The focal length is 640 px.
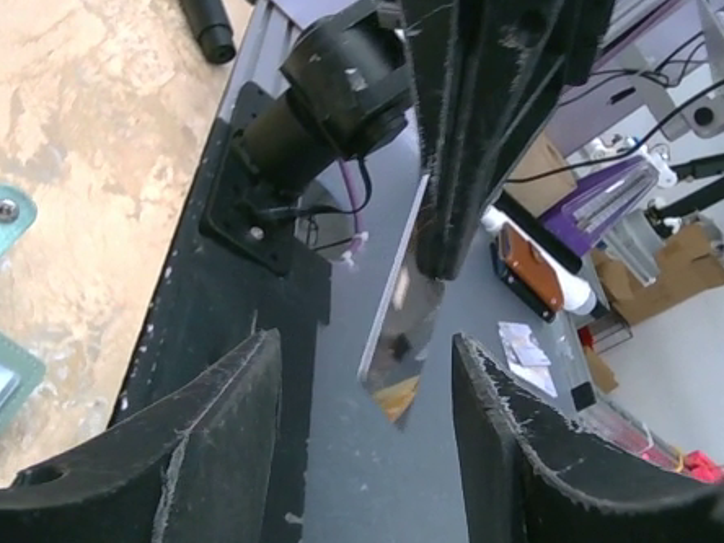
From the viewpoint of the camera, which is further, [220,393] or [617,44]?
[617,44]

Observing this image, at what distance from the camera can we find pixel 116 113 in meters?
0.413

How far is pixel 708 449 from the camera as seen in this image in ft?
7.970

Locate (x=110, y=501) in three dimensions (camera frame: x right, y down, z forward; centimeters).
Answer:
(-2.4, 2.2, 6.3)

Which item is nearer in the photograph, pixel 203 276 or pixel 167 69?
pixel 203 276

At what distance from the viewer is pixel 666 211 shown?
4.828 ft

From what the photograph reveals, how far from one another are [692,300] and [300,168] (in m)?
2.784

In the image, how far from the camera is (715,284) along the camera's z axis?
2700mm

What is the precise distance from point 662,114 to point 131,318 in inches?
27.57

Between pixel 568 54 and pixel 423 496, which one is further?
pixel 423 496

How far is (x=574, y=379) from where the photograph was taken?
771mm

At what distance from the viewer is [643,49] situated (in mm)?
744

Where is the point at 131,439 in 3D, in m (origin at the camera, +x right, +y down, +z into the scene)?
(-0.031, 0.023, 0.089)

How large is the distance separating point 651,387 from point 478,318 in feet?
7.807

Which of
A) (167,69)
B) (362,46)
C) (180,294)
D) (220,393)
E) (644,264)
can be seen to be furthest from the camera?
(644,264)

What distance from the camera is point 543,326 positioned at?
78.7 cm

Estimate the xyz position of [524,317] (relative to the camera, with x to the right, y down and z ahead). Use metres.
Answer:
(0.195, 0.055, 0.757)

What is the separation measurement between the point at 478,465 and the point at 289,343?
0.313m

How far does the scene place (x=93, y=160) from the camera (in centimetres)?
37.6

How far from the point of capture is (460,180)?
18.1cm

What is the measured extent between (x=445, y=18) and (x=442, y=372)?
0.407m

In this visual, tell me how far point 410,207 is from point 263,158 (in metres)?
0.245

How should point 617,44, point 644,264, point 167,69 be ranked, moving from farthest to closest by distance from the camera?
point 644,264 > point 617,44 > point 167,69
